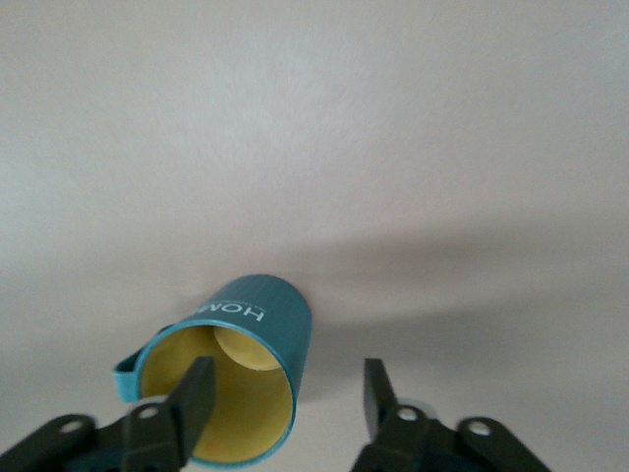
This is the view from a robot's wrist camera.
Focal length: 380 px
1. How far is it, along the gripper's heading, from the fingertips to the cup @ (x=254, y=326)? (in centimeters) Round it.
3 cm
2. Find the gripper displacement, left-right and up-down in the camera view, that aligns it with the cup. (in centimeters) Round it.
left: 2 cm, up: 1 cm
